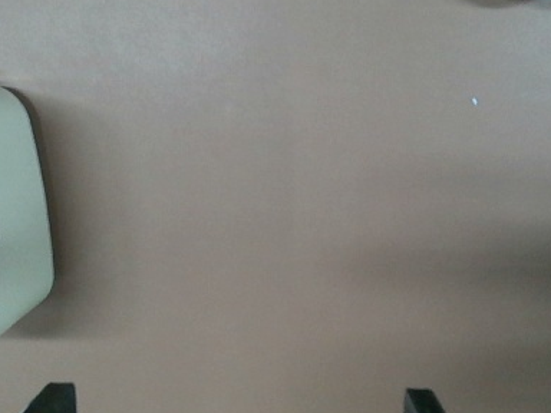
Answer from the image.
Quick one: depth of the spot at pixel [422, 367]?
Roughly 640 mm.

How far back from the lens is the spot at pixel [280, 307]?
Roughly 633 mm.

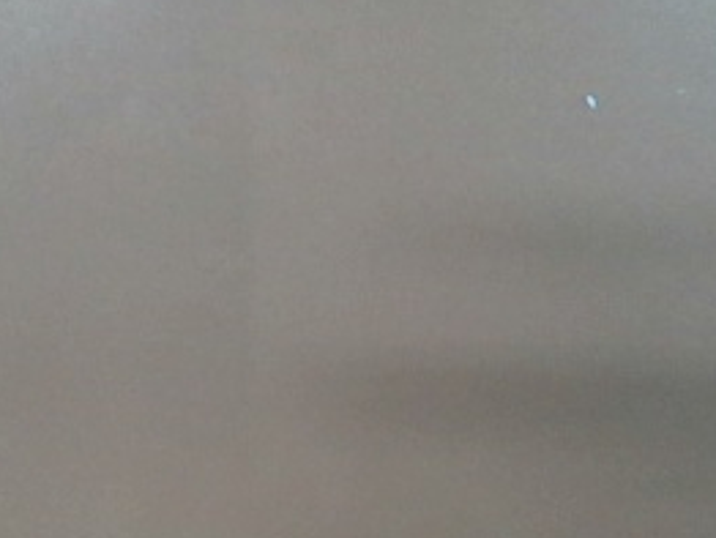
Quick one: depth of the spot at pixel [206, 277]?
Roughly 612 mm.

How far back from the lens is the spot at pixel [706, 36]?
Roughly 614 mm.

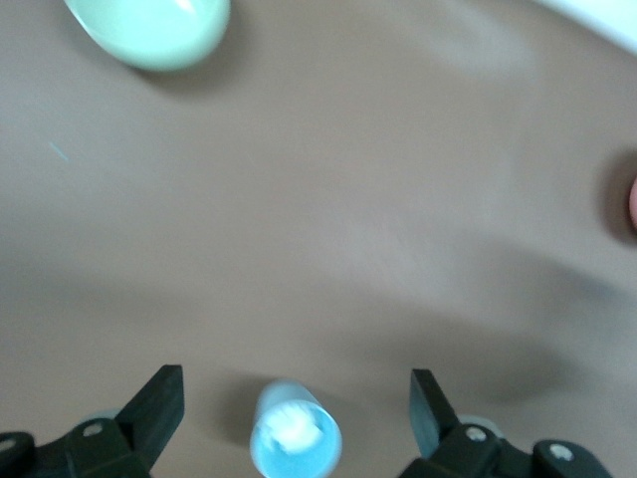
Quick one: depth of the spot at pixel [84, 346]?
Roughly 377 mm.

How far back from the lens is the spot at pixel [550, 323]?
Roughly 486 mm.

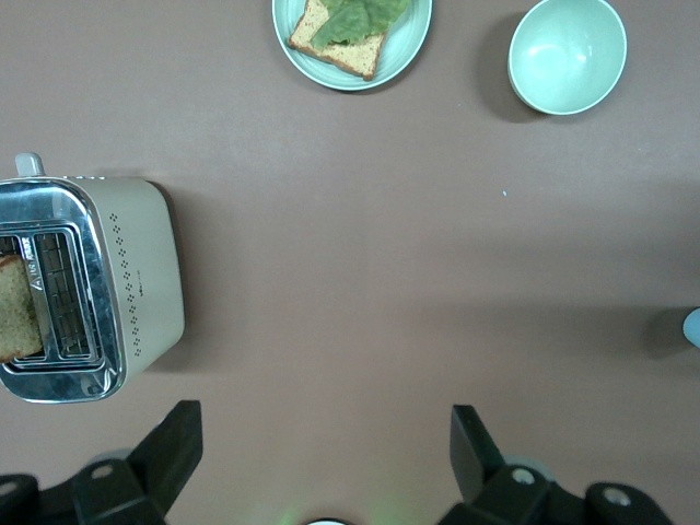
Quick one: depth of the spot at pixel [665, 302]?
Roughly 601 mm.

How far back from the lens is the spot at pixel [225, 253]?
Roughly 614 mm.

